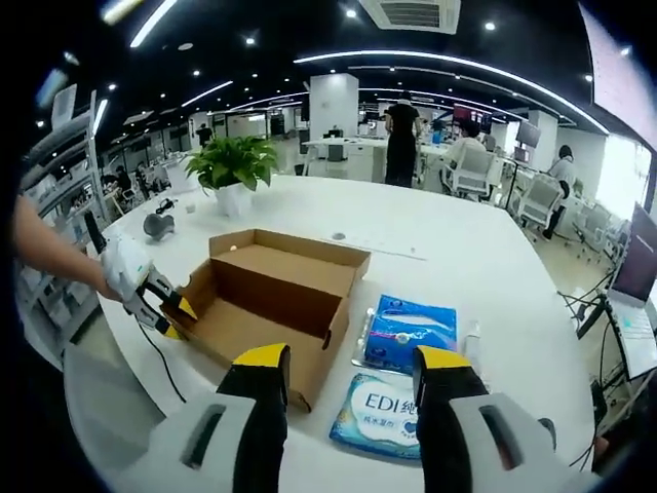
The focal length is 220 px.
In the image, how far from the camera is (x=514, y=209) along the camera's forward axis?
213.5 centimetres

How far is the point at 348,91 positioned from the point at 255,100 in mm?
3037

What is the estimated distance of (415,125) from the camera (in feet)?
7.59

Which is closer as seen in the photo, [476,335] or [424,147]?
[476,335]

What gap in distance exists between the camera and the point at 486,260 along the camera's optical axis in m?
0.53

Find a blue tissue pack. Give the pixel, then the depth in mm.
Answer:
(410,326), 289 mm

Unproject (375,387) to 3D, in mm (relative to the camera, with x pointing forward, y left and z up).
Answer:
(217, -35, -161)

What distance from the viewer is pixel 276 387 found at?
0.223 feet

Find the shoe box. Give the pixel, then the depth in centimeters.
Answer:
(268,298), 35.8 centimeters

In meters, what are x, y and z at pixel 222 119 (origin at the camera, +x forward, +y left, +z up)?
(5.072, 3.881, 4.153)

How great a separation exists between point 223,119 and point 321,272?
7.35 meters

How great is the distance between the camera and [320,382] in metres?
0.25

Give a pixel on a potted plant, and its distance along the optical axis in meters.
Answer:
(232,164), 0.632 meters

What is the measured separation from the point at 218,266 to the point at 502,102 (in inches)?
295.65

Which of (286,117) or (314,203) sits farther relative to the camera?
(286,117)

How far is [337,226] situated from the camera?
67.0 centimetres

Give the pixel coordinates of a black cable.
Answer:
[160, 353]

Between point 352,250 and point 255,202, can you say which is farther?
point 255,202

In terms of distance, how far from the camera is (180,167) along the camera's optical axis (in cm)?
102.2

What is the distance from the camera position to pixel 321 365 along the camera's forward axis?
9.47 inches

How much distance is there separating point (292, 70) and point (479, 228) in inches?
222.14

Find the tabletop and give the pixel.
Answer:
[493, 277]
